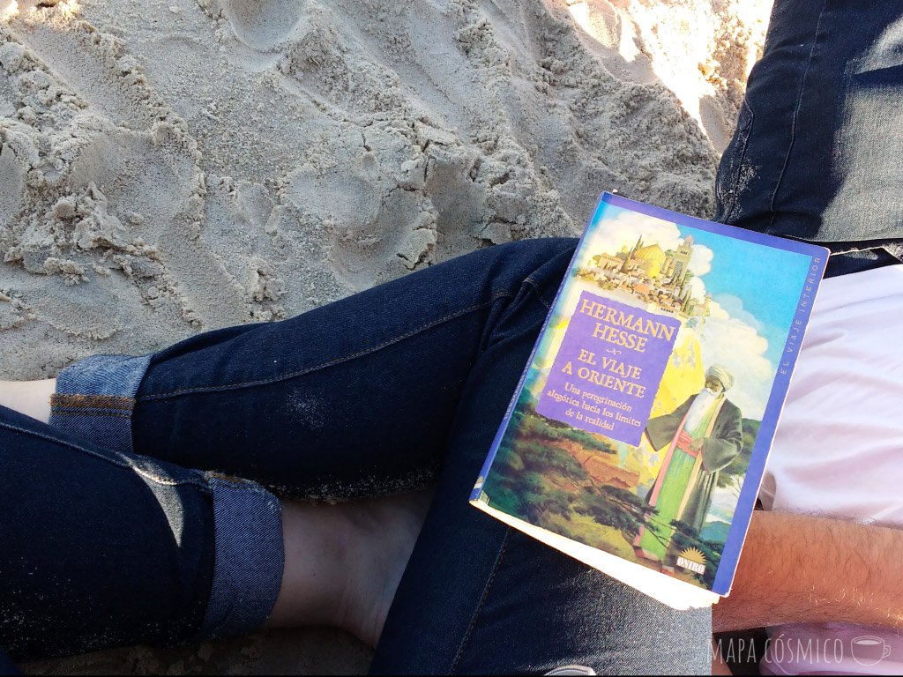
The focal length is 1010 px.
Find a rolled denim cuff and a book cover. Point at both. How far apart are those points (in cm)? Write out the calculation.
Rolled denim cuff: at (242, 558), depth: about 72.6 cm
Book cover: at (654, 399), depth: about 67.4 cm
Difference in the image plane: about 31.0 cm
Depth difference = 72.6 - 67.4 = 5.2 cm
Straight-line distance = sqrt(difference in the image plane^2 + depth difference^2) = sqrt(31.0^2 + 5.2^2) = 31.4 cm
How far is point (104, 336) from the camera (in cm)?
87.3
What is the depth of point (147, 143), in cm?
92.7
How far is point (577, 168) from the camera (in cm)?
106.3
